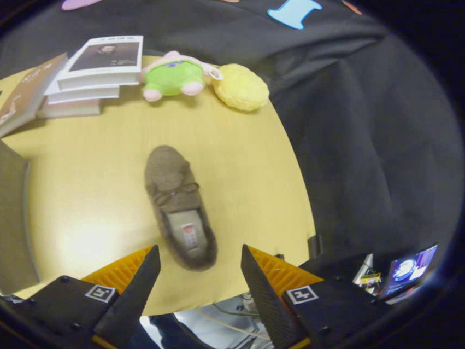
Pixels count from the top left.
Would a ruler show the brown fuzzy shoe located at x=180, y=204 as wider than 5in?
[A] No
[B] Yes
[A]
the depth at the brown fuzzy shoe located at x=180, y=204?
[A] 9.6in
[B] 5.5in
[A]
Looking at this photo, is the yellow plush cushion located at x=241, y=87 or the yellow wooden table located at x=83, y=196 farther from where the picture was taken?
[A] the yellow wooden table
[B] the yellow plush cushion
[B]
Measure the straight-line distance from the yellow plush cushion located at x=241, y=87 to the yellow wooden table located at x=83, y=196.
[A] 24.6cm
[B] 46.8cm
[B]
